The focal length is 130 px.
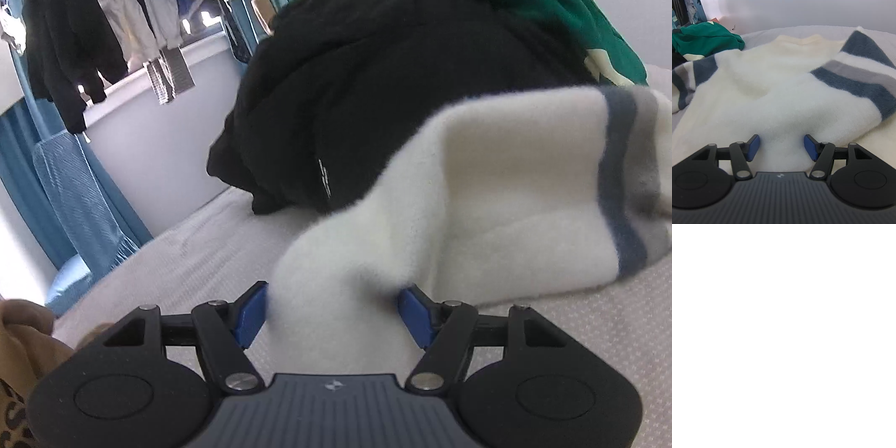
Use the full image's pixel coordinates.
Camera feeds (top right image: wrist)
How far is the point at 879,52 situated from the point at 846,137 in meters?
0.18

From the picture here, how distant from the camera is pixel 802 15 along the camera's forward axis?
119.3 cm

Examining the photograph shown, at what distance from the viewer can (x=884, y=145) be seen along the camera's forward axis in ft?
0.40

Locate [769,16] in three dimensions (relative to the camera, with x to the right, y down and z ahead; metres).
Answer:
(-0.176, -1.196, 1.294)

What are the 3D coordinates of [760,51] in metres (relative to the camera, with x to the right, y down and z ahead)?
(-0.065, -0.172, 0.333)

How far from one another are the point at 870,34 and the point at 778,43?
0.41 meters

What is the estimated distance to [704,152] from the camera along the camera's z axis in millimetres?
76

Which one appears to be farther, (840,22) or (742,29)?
(742,29)

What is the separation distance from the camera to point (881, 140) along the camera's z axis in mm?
127

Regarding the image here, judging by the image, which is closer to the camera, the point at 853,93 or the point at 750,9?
the point at 853,93

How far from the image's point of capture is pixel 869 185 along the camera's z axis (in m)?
0.04

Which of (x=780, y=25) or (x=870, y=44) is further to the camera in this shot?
(x=780, y=25)

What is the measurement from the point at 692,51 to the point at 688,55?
27mm

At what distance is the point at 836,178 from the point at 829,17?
1.61m

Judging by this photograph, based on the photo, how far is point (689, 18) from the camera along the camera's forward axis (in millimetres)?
962

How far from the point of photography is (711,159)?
6.7 cm

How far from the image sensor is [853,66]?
185mm
